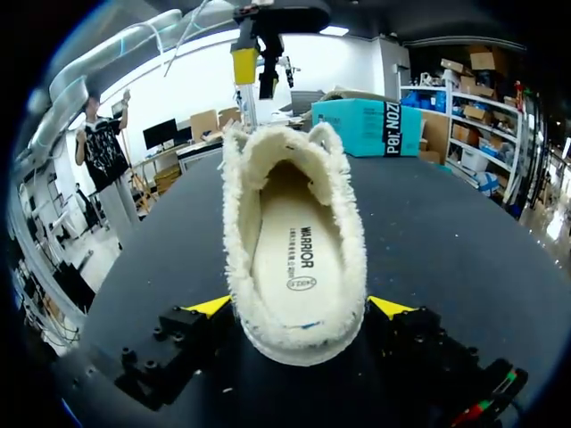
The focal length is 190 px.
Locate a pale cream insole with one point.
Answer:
[290, 254]

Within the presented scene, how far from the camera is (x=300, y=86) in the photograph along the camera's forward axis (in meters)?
2.556

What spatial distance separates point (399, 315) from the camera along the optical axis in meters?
0.065

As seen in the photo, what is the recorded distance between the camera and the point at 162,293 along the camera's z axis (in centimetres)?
13.3

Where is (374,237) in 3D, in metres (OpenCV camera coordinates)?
(0.076, 0.009, 0.175)

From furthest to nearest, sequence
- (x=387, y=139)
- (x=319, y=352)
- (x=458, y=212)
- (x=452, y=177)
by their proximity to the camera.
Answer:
(x=387, y=139) > (x=452, y=177) > (x=458, y=212) > (x=319, y=352)

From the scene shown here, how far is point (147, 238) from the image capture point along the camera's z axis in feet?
0.692

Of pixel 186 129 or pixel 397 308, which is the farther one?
pixel 186 129

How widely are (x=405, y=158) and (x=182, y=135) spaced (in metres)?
3.076

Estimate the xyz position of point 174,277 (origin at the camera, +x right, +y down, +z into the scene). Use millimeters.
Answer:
(-120, 48, 150)

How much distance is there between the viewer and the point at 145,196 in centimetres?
207.1

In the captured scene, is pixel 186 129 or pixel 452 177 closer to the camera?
pixel 452 177

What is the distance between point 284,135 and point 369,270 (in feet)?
0.392

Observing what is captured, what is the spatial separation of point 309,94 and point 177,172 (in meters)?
2.431

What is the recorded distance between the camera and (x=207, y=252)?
7.00 inches

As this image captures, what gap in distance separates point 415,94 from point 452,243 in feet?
11.608

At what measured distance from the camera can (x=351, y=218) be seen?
0.267 feet

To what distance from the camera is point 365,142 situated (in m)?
0.389
